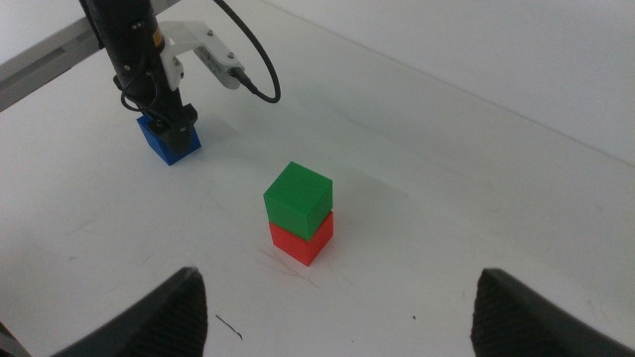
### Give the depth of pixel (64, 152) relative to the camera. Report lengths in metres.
That's 0.61 metres.

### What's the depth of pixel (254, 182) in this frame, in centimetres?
Its depth is about 57 centimetres.

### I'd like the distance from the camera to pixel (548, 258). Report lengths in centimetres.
It's 51 centimetres away.

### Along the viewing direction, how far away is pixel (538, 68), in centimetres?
I'd estimate 58 centimetres.

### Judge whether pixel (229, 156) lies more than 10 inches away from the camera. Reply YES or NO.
YES

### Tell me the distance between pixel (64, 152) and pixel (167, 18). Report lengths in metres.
It comes to 0.30 metres.

